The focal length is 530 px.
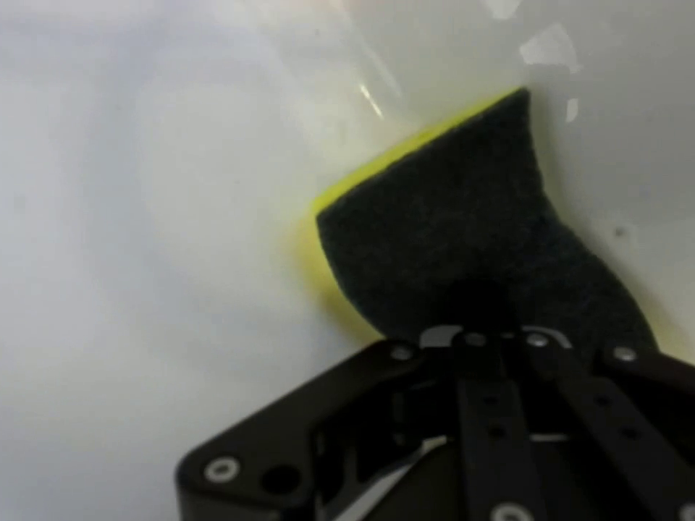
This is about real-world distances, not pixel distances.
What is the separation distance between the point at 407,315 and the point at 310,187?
54 millimetres

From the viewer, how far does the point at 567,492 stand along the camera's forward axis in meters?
0.082

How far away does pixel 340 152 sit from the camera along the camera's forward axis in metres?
0.176

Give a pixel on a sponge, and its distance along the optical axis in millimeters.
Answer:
(446, 217), 162 millimeters

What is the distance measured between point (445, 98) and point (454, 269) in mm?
54

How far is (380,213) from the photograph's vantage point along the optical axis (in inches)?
6.49

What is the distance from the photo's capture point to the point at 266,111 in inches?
6.90

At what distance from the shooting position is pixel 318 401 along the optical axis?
10.3 cm

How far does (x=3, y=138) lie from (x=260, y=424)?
15.2 cm

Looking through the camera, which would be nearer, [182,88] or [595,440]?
[595,440]

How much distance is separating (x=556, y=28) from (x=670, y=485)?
0.117 metres

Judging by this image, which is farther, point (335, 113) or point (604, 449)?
point (335, 113)

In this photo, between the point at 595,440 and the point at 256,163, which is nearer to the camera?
the point at 595,440

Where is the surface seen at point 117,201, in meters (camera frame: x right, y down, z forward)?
(-0.080, -0.021, 0.190)

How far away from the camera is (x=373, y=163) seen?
174mm

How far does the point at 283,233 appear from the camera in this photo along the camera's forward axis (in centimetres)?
18.8

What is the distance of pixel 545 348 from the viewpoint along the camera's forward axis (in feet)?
0.398

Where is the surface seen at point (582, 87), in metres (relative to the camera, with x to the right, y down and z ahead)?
(0.066, -0.049, 0.146)
